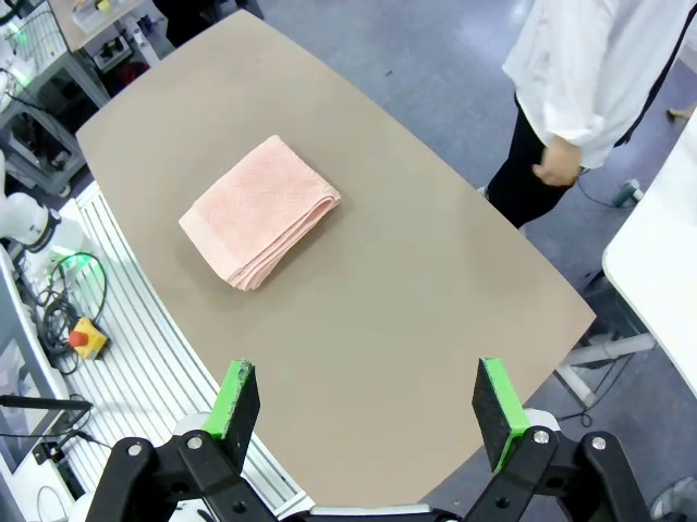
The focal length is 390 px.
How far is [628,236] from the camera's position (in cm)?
67.8

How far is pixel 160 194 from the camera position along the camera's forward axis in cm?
77.4

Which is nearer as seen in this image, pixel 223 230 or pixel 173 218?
pixel 223 230

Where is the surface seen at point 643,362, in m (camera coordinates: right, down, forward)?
(1.347, 0.438, 1.426)

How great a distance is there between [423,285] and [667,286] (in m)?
0.542

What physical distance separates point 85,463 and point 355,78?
2024 mm

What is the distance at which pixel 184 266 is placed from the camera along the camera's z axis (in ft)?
2.363

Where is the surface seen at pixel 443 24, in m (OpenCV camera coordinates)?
(0.562, -1.471, 2.021)

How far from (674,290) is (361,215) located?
691mm

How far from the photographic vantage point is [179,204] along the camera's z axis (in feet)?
2.499

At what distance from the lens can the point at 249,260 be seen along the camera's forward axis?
645 millimetres

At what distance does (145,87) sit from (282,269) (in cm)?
67.4

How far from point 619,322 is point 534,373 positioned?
30.90 inches

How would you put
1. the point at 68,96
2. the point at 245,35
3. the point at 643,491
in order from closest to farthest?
the point at 245,35, the point at 643,491, the point at 68,96

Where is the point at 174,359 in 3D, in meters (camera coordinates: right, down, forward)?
(-0.394, 0.205, 0.808)

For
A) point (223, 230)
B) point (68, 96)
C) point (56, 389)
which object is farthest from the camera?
point (68, 96)

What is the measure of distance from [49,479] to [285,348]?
30.62 inches

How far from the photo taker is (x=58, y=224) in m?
0.814

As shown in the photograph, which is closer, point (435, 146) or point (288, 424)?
point (288, 424)

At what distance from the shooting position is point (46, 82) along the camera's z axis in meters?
1.437

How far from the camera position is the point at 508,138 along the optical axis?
1.751 metres

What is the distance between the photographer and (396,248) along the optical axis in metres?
0.699

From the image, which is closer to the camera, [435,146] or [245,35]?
[245,35]
